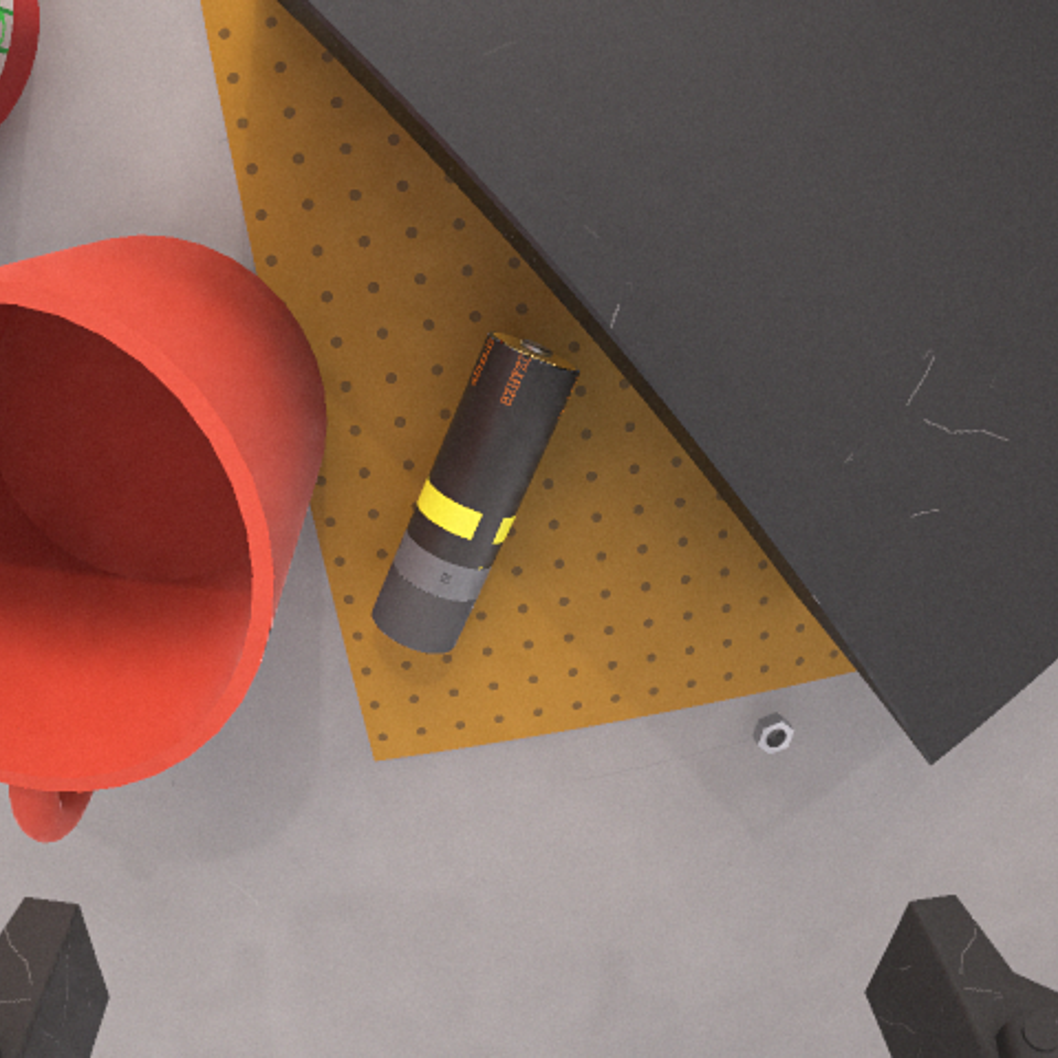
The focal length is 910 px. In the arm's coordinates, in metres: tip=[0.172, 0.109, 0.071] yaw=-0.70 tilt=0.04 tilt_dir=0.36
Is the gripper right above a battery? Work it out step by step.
Battery: pixel (472, 492)
Spot straight below the gripper: (461, 571)
Offset right in the image ≈ 0.002 m
Offset up in the image ≈ 0.018 m
Image right, in the arm's axes = (cos(yaw), sin(yaw)) = (cos(-0.70), sin(-0.70)) = (0.765, -0.644)
Image up, in the arm's axes = (-sin(yaw), cos(yaw)) = (0.644, 0.765)
Move = offset right × image right + offset up × image up = 0.002 × (0.765, -0.644) + 0.018 × (0.644, 0.765) = (0.013, 0.012) m
Goal = tip + move = (0.172, 0.109) + (0.013, 0.012) = (0.185, 0.121) m
Distance to move = √(0.013² + 0.012²) = 0.018 m
Lined up (within 0.02 m)? 0.018 < 0.02, so yes
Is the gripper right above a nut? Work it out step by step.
Nut: pixel (776, 739)
Spot straight below the gripper: (461, 571)
Offset right in the image ≈ 0.092 m
Offset up in the image ≈ -0.061 m
Image right, in the arm's axes = (cos(yaw), sin(yaw)) = (cos(-0.70), sin(-0.70)) = (0.765, -0.644)
Image up, in the arm's axes = (-sin(yaw), cos(yaw)) = (0.644, 0.765)
Move = offset right × image right + offset up × image up = 0.092 × (0.765, -0.644) + (-0.061) × (0.644, 0.765) = (0.031, -0.106) m
Goal = tip + move = (0.172, 0.109) + (0.031, -0.106) = (0.203, 0.003) m
Distance to move = √(0.031² + (-0.106)²) = 0.110 m
Lined up (within 0.02 m)? 0.110 ≥ 0.02, so no
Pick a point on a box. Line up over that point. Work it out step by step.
Box: pixel (889, 285)
Spot straight below the gripper: (461, 571)
Offset right in the image ≈ 0.059 m
Offset up in the image ≈ 0.070 m
Image right, in the arm's axes = (cos(yaw), sin(yaw)) = (cos(-0.70), sin(-0.70)) = (0.765, -0.644)
Image up, in the arm's axes = (-sin(yaw), cos(yaw)) = (0.644, 0.765)
Move = offset right × image right + offset up × image up = 0.059 × (0.765, -0.644) + 0.070 × (0.644, 0.765) = (0.090, 0.016) m
Goal = tip + move = (0.172, 0.109) + (0.090, 0.016) = (0.262, 0.125) m
Distance to move = √(0.090² + 0.016²) = 0.091 m
Lined up before the move (within 0.02 m)? 0.091 ≥ 0.02, so no
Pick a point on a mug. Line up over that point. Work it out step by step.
Mug: pixel (56, 510)
Spot straight below the gripper: (461, 571)
Offset right in the image ≈ -0.096 m
Offset up in the image ≈ 0.007 m
Image right, in the arm's axes = (cos(yaw), sin(yaw)) = (cos(-0.70), sin(-0.70)) = (0.765, -0.644)
Image up, in the arm's axes = (-sin(yaw), cos(yaw)) = (0.644, 0.765)
Move = offset right × image right + offset up × image up = -0.096 × (0.765, -0.644) + 0.007 × (0.644, 0.765) = (-0.069, 0.067) m
Goal = tip + move = (0.172, 0.109) + (-0.069, 0.067) = (0.103, 0.176) m
Distance to move = √((-0.069)² + 0.067²) = 0.096 m
Lined up before the move (within 0.02 m)? 0.096 ≥ 0.02, so no
